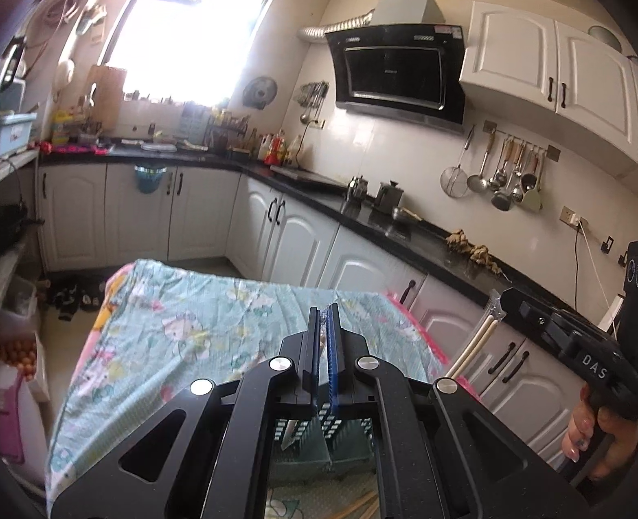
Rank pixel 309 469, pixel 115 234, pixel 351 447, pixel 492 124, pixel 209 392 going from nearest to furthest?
1. pixel 209 392
2. pixel 309 469
3. pixel 351 447
4. pixel 492 124
5. pixel 115 234

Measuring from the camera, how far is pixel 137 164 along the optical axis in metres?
0.950

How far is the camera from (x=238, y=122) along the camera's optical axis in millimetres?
1647

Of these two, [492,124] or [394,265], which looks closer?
[394,265]

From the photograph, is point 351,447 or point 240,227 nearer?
point 351,447

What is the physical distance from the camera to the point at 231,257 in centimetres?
159.8

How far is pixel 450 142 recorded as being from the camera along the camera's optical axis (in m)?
1.087

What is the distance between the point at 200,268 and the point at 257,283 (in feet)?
3.340

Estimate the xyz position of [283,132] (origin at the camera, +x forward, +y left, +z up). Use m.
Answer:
(1.775, 0.280, 0.988)

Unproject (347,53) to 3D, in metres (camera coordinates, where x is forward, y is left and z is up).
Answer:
(1.146, -0.172, 1.258)

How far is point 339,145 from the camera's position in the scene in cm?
159.5

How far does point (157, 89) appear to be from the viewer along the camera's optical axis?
46.84 inches

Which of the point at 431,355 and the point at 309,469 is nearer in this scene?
the point at 309,469

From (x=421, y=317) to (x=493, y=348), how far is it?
10.58 inches

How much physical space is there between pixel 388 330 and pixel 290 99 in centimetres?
206.0

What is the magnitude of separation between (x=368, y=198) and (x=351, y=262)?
0.660 m

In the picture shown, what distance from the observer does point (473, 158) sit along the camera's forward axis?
3.342 ft

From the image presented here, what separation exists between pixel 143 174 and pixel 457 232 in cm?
148.9

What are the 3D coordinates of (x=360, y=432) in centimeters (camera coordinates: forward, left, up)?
(23.5, -4.8, -19.8)

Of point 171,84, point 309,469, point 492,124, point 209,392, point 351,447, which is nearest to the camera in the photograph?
point 209,392

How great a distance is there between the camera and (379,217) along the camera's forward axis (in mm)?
1081

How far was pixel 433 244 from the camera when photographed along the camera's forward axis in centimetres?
93.7

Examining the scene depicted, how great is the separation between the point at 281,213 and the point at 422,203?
743 mm
